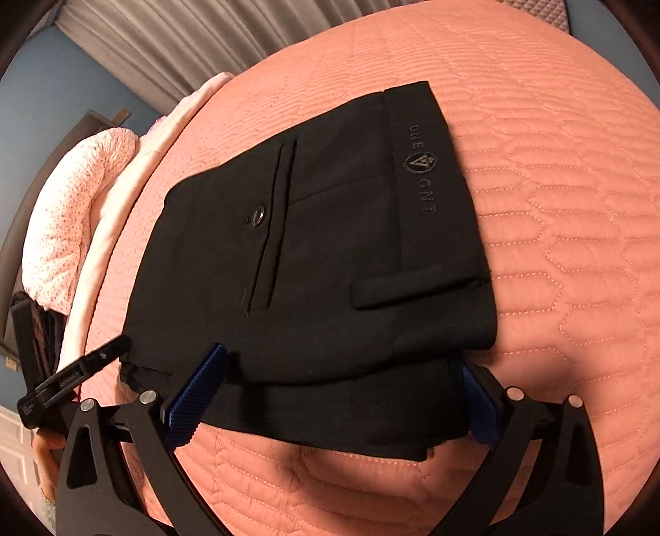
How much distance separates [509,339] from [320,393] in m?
0.081

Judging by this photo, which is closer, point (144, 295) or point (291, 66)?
point (144, 295)

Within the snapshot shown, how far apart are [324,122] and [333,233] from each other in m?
0.097

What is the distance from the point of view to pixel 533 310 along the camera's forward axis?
7.8cm

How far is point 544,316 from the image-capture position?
0.244 ft

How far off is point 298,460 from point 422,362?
0.074 meters

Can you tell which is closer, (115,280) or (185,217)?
(185,217)

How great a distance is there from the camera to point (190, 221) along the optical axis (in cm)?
21.5

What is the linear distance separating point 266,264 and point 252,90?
1.593 ft

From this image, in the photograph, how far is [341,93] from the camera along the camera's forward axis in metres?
0.225

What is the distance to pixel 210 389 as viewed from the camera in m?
0.087

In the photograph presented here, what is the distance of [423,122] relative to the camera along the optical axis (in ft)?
0.404

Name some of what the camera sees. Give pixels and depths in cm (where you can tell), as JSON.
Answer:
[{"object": "pants", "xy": [322, 230], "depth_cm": 13.1}, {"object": "speckled pillow", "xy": [69, 222]}]

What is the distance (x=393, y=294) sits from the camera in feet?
0.308

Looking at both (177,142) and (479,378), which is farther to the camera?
(177,142)

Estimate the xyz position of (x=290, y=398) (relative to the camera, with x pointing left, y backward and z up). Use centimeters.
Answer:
(1.8, -10.4, -6.0)

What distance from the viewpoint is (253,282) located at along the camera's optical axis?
0.140 metres

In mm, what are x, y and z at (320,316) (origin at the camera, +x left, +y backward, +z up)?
(4, -109, -21)
